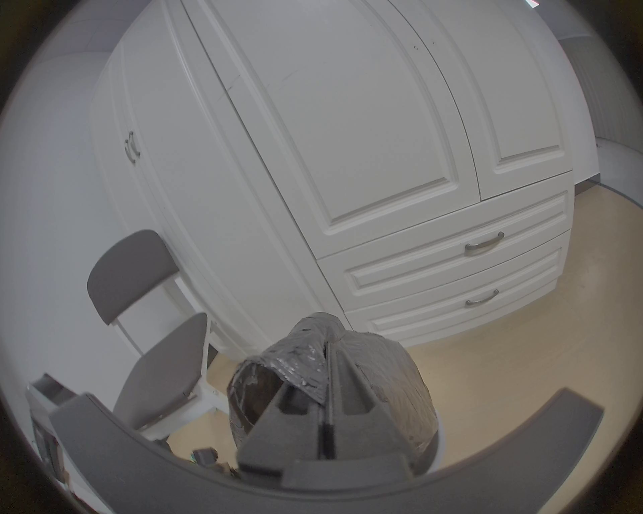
[INFO] Distance (the point at (x=259, y=142), the point at (x=298, y=154)) (m): 0.088
[INFO] the point at (x=259, y=326) to the point at (x=244, y=228) dist (m): 0.380
[INFO] the point at (x=289, y=277) camera depth (m): 0.454
[INFO] range to the point at (x=298, y=154) (m): 0.305
[INFO] farther item, the point at (x=259, y=142) vs the point at (x=244, y=228): point at (x=244, y=228)
